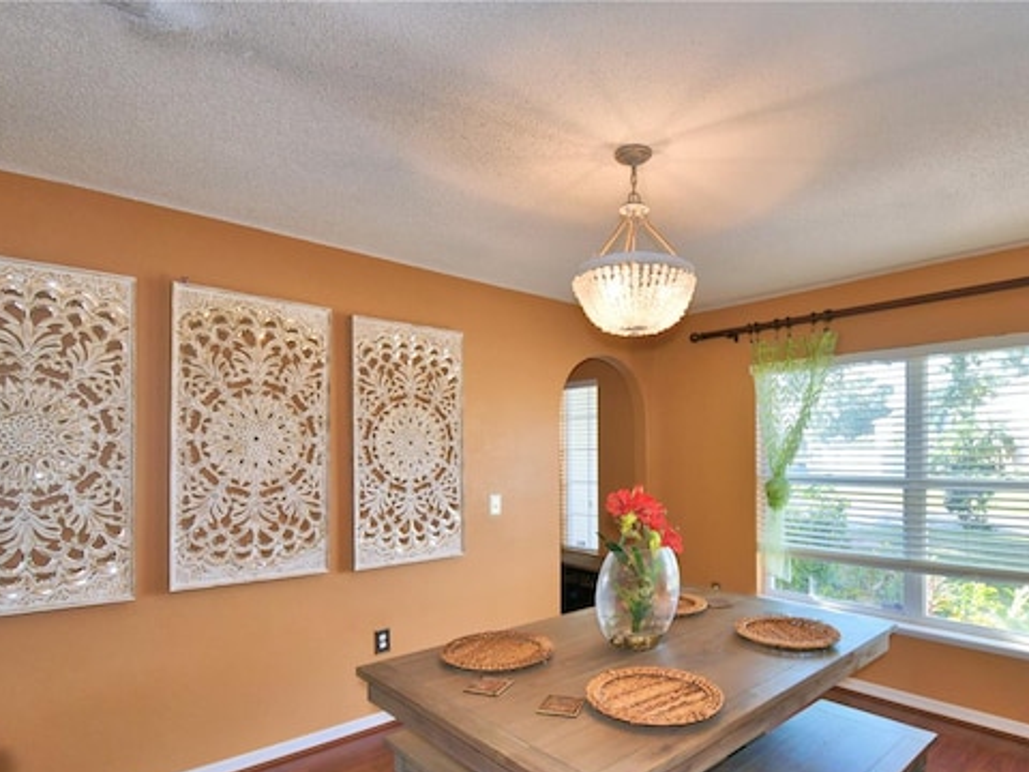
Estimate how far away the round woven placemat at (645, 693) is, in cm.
151.8
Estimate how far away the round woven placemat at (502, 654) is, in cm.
186.2
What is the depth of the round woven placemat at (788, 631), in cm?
203.7
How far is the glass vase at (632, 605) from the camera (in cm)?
187.2
